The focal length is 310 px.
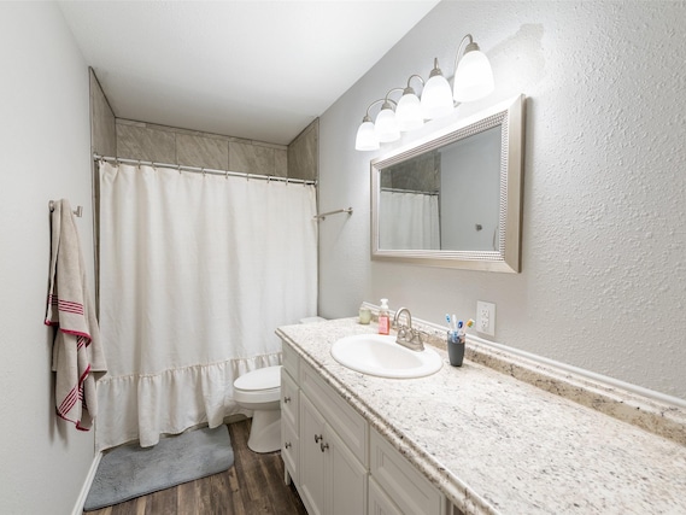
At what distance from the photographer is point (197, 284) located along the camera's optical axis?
2145 millimetres

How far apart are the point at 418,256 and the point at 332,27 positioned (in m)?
1.17

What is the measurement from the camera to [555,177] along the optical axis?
0.93 m

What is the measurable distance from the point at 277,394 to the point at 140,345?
96cm

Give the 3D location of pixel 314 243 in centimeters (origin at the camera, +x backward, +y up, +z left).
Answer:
(-254, 12, 24)

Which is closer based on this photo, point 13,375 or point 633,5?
point 633,5

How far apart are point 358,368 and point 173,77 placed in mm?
2038

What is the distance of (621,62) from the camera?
2.59 ft

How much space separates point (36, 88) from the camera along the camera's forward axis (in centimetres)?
111

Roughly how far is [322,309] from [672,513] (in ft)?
6.94

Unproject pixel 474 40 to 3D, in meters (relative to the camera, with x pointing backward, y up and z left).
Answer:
(-1.18, 0.84, -0.51)

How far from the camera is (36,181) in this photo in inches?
43.1

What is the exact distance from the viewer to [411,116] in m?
1.31

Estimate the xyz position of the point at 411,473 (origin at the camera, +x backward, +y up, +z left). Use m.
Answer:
(-0.72, -0.51, -0.16)

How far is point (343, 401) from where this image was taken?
1032 mm

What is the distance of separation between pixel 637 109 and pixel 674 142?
124 mm

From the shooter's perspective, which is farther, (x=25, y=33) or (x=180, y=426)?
(x=180, y=426)

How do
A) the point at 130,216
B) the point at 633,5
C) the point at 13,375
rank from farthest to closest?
1. the point at 130,216
2. the point at 13,375
3. the point at 633,5

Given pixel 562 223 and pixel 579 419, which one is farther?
pixel 562 223

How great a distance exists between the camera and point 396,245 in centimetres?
162

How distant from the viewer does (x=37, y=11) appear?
1.13 metres

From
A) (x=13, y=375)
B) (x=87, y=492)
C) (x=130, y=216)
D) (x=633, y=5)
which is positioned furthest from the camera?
(x=130, y=216)

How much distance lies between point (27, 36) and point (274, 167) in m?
2.07
